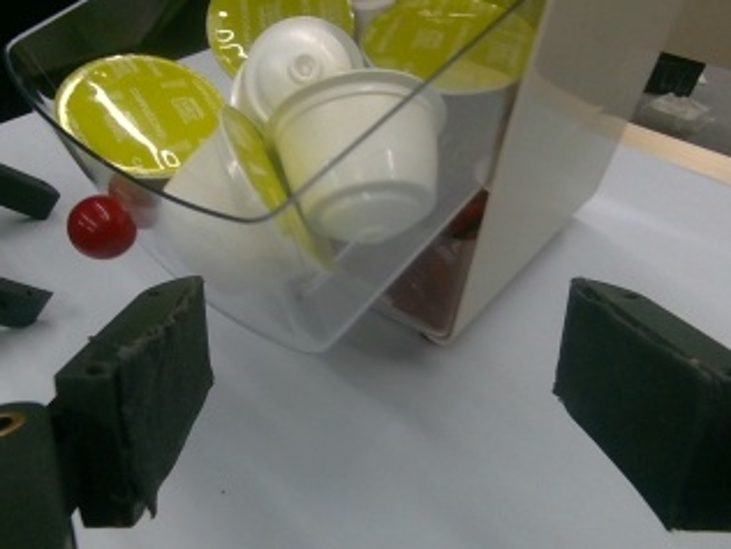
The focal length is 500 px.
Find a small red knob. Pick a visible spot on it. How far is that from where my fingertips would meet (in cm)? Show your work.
Where the fingertips would meet: pixel (376, 300), depth ≈ 11.2 cm
Small red knob: pixel (100, 223), depth ≈ 12.9 cm
Forward = object depth − fingertip depth = 12.9 − 11.2 = 1.7 cm
Right of the fingertips ≈ -6.9 cm
Down from the fingertips ≈ -1.9 cm
Total distance = √(forward² + right² + down²) = √(1.7² + (-6.9)² + (-1.9)²) = 7.4 cm
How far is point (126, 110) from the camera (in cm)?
15.5
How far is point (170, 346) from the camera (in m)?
0.078
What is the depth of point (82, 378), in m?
0.063
